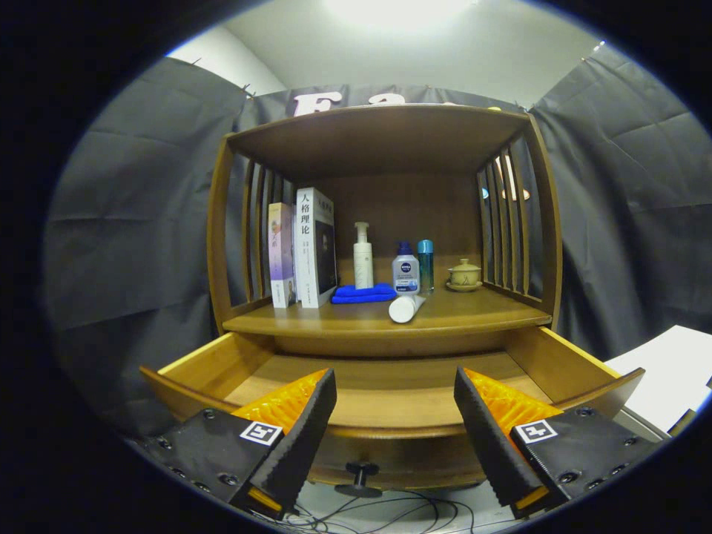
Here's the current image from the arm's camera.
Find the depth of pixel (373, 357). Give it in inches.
Around 16.8 inches.
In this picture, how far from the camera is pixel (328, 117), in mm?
Approximately 340 millimetres.
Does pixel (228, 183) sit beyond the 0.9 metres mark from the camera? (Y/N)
N
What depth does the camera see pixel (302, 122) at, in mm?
I'd estimate 350 millimetres.
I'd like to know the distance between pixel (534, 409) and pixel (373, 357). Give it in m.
approx 0.382 metres
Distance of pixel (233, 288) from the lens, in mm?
889 millimetres, roughly.
